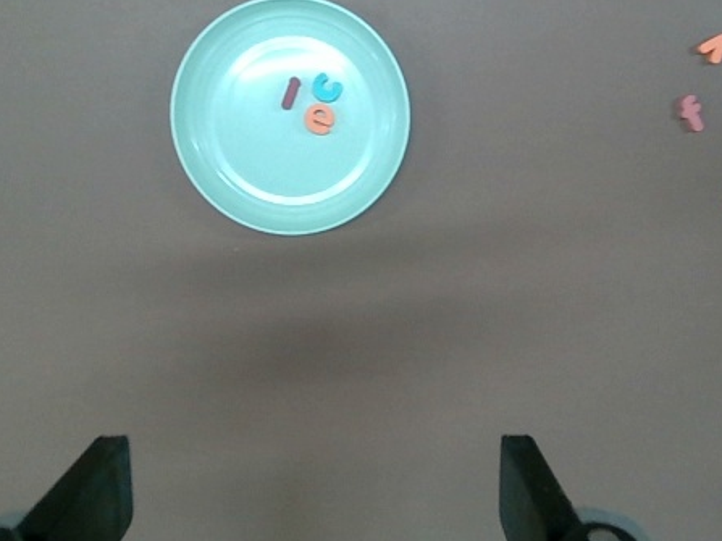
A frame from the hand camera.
Prompt: What do the fingertips have to move, sideways, up/down and forward/back, to reach the green plate located at 293,157 in cm? Format: JSON Positive means left and down and forward.
Response: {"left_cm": 4.6, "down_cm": -7.6, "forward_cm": 38.5}

